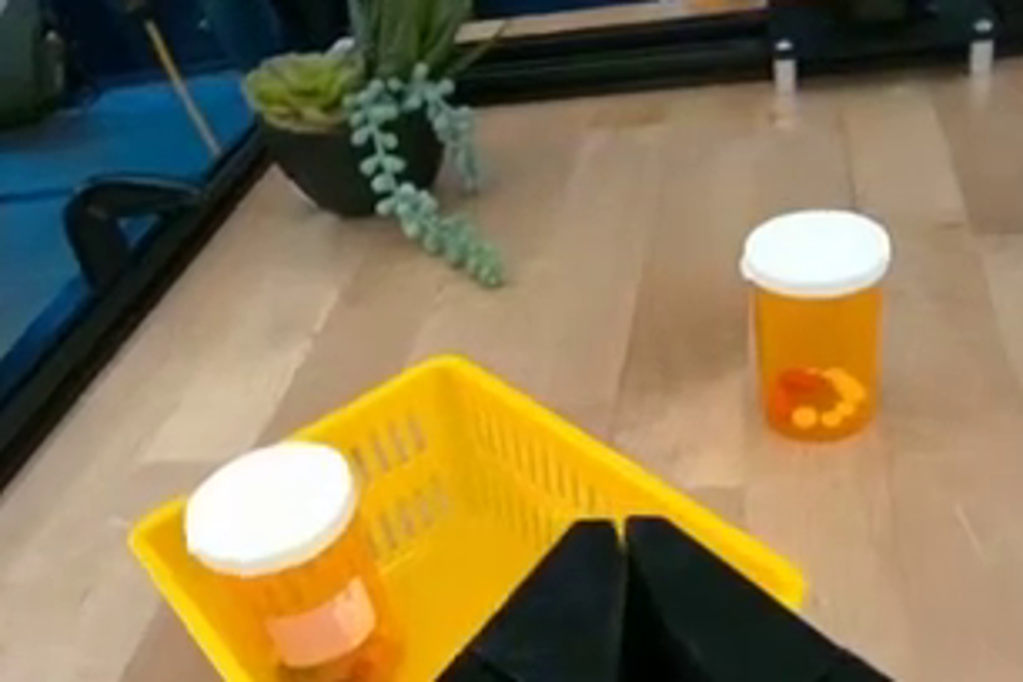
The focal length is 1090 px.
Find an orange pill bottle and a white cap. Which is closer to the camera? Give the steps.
Orange pill bottle: pixel (817, 262), depth ≈ 34.1 cm
White cap: pixel (275, 503), depth ≈ 28.3 cm
Compare the depths: 28.3 < 34.1
Closer: white cap
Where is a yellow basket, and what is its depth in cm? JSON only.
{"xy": [483, 469], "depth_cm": 34.7}
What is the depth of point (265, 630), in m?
0.282
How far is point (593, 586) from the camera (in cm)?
8.9
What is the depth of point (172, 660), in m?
0.337
